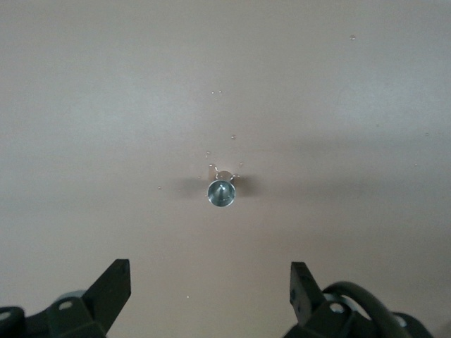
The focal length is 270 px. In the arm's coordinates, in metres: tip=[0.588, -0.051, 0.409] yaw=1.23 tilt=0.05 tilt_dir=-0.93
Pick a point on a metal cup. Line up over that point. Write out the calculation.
Metal cup: at (222, 192)
Where the gripper would land: (228, 175)
Gap right in the image ≈ -0.011 m
Gap up in the image ≈ -0.021 m
Image right, in the arm's axes = (cos(yaw), sin(yaw)) = (cos(1.23), sin(1.23)) = (0.334, 0.942)
Image up, in the arm's axes = (-sin(yaw), cos(yaw)) = (-0.942, 0.334)
Move = gap right × image right + gap up × image up = -0.011 × (0.334, 0.942) + (-0.021) × (-0.942, 0.334) = (0.016, -0.017) m
New position = tip + move = (0.588, -0.051) + (0.016, -0.017) = (0.604, -0.068) m
Distance to move = √(0.016² + (-0.017)²) = 0.023 m
Already lined up (within 0.02 m)? 0.023 ≥ 0.02, so no
